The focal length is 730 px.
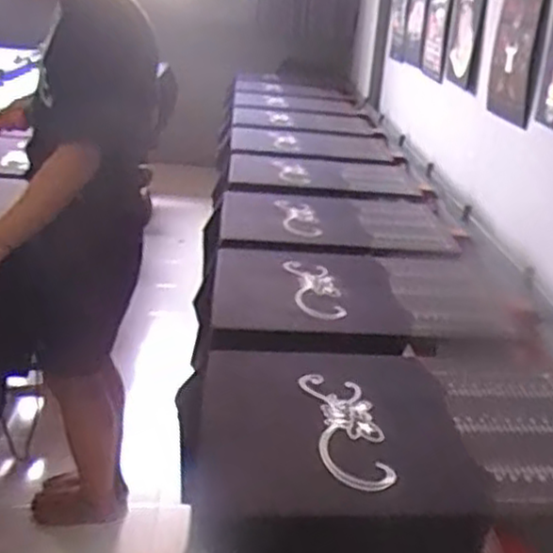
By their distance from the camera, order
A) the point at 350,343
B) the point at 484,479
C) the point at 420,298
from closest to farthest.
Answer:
the point at 484,479, the point at 350,343, the point at 420,298

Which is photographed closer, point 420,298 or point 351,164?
point 420,298

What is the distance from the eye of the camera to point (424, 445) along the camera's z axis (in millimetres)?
1021

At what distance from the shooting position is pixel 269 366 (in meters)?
1.267

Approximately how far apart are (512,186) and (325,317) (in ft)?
2.859

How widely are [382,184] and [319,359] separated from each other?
1158 millimetres

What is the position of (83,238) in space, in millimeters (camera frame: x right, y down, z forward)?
(-363, -74, 1425)

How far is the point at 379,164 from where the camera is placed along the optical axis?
8.069ft

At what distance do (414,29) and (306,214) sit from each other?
130.6 cm

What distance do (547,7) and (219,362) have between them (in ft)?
3.704

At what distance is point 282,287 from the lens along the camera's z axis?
1.465 meters

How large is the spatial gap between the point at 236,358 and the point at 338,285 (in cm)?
32.0

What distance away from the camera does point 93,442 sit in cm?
189.2

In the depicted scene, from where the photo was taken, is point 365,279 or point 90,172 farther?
point 365,279

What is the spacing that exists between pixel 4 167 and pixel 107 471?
841mm

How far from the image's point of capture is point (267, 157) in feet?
7.531

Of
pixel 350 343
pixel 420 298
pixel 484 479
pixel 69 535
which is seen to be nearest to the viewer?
pixel 484 479

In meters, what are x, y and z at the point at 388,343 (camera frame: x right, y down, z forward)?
(0.198, 0.117, 1.287)

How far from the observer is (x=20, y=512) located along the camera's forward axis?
2.001 meters

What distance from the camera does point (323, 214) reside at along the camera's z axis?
1881mm

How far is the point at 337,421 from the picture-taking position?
3.456 ft

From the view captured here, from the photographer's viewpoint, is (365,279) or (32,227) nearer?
(32,227)

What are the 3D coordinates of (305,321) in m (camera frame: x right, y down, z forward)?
(0.054, 0.081, 1.331)
